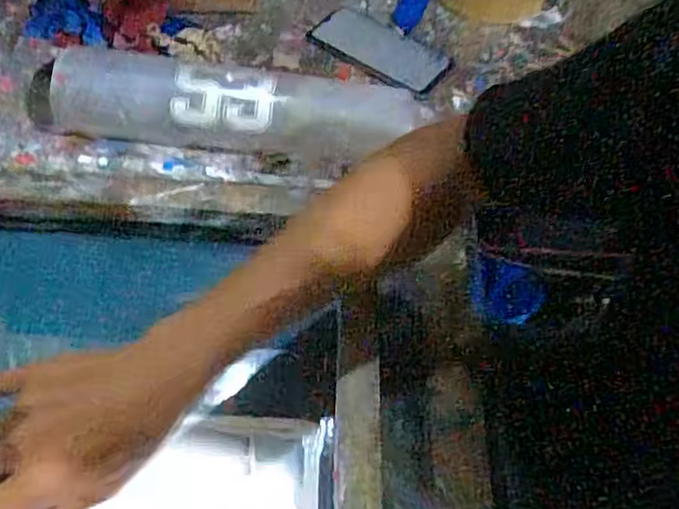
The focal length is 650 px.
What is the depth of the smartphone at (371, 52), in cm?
73.0
